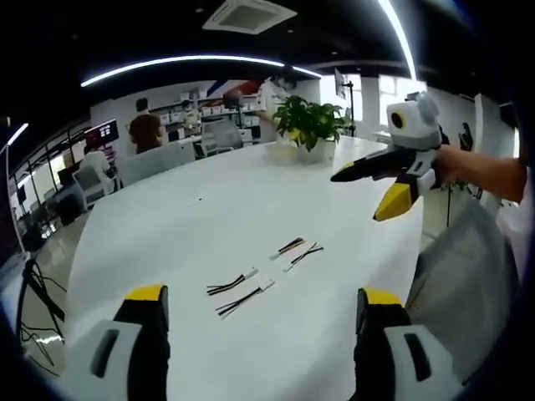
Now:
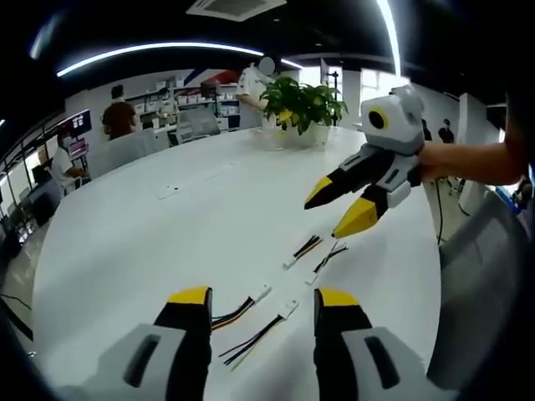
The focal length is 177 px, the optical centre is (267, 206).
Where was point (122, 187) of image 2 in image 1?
[153, 196]
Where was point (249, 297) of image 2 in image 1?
[242, 275]
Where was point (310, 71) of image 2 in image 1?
[328, 80]
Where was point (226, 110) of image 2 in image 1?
[249, 121]
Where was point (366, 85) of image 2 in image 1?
[384, 91]
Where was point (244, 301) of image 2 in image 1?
[238, 277]
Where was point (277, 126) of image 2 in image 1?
[290, 142]
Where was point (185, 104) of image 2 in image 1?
[209, 114]
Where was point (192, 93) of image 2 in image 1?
[216, 104]
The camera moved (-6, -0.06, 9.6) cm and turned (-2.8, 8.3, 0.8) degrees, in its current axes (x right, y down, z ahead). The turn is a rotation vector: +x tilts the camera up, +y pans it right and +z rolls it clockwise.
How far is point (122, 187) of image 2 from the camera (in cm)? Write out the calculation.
Same point in image 1: (153, 196)
Lens distortion: too large to triangulate
Depth ≈ 45.1 cm
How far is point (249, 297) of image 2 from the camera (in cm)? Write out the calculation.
Same point in image 1: (242, 275)
Lens distortion: too large to triangulate
Depth ≈ 18.1 cm
